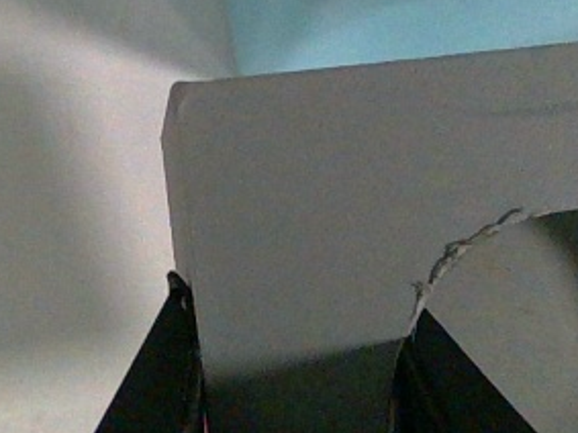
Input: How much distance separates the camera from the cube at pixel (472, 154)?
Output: approximately 93 millimeters
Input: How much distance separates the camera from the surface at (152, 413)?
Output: approximately 79 millimeters
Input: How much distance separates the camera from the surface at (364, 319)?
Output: approximately 90 millimeters
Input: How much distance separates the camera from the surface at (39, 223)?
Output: approximately 257 millimeters
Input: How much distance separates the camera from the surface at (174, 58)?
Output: approximately 280 millimeters
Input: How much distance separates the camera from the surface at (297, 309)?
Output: approximately 89 millimeters
